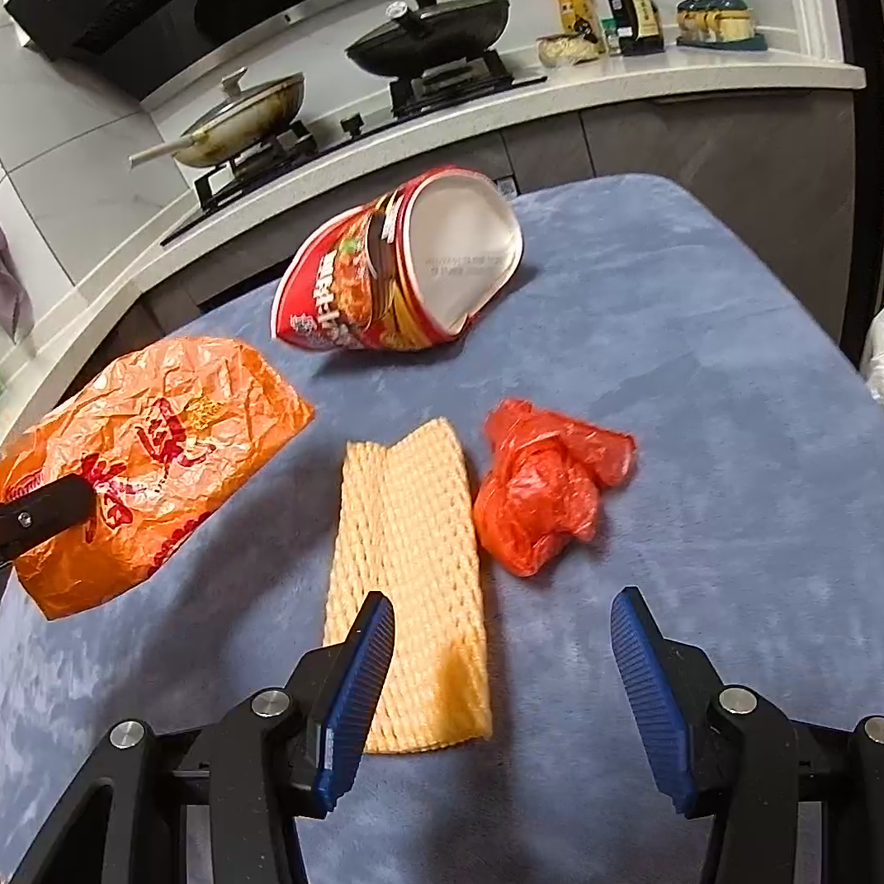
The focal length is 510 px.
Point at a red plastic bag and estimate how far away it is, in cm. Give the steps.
Pixel: (538, 498)
Endpoints: (515, 573), (567, 417)
Span in pixels = sqrt((567 - 515)^2 + (573 - 417)^2) = 164 px
Actual span: about 5.8 cm
Distance = focal length * actual span / span in pixels = 510 * 5.8 / 164 = 18.0 cm
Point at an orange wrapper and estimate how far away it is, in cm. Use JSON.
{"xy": [180, 419], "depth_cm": 17.3}
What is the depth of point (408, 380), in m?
0.29
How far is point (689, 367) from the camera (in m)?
0.24
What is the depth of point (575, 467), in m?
0.18
